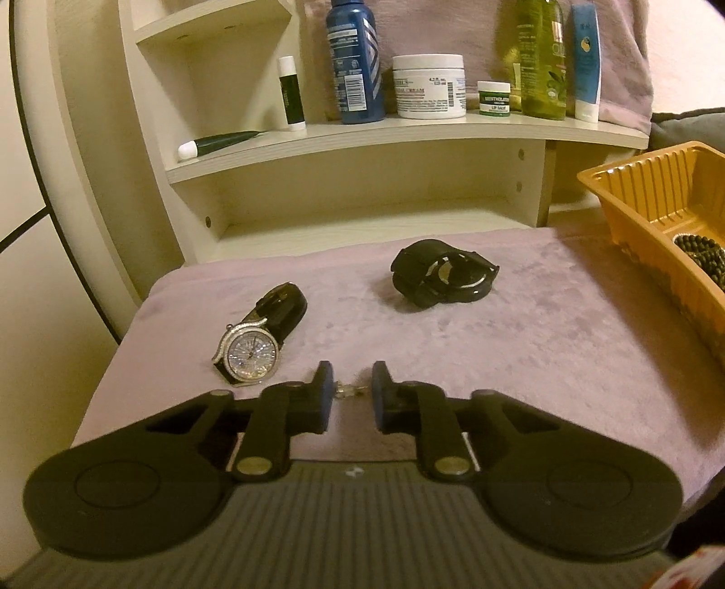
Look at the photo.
I'd like to know which is nearer the camera: the surface at (490,210) or the surface at (311,283).
The surface at (311,283)
What is the depth value of the surface at (312,47)? Answer in cm. Roughly is fine. Spell it out.
Twenty-five centimetres
distance camera the surface at (208,507)
Answer in cm. Roughly is fine. Spell it out.
Five centimetres
Camera-to-surface at (565,290) range? Answer in cm. Roughly is fine. Spell it out.
Twenty centimetres
